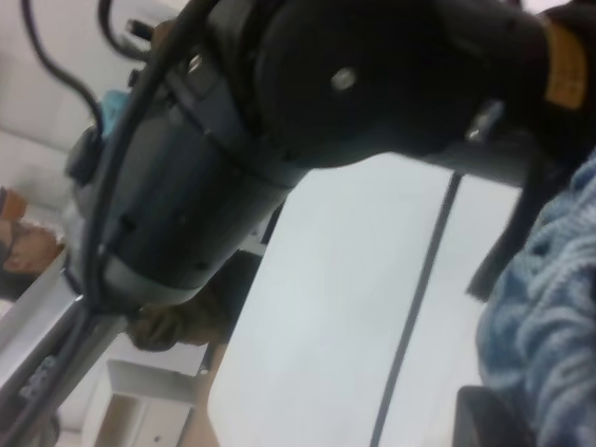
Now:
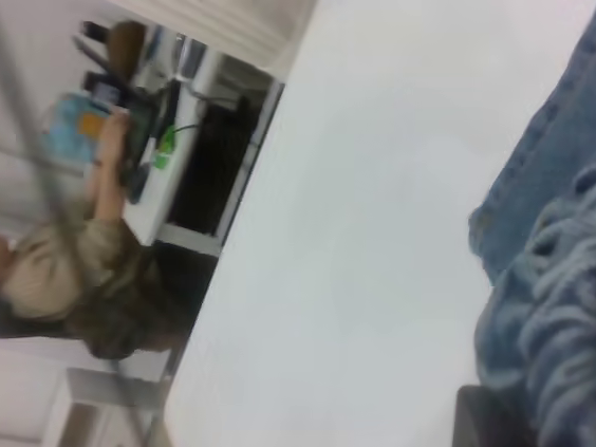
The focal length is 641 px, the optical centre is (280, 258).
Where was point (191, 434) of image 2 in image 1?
[238, 425]
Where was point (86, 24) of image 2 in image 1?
[132, 23]
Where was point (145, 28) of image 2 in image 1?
hidden
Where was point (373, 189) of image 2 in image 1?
[424, 188]
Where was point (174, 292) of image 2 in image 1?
[215, 287]
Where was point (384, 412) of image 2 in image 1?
[433, 407]
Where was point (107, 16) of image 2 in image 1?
[152, 15]
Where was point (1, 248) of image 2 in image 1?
[49, 242]
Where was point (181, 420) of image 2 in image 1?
[227, 411]
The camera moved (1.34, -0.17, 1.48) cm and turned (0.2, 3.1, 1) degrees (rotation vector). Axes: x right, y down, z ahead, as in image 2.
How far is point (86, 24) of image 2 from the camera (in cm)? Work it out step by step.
Same point in image 1: (132, 23)
Lens distortion: small
With the camera's turn undone = (132, 23) rotated by (-0.2, -3.1, -1) degrees = (91, 25)
Disparity in x = 91 - 86 = 5 px, too small to triangulate
Estimated depth ≈ 262.3 cm
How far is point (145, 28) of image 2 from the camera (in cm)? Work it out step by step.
Same point in image 1: hidden, so can't triangulate
Estimated depth ≈ 246.3 cm
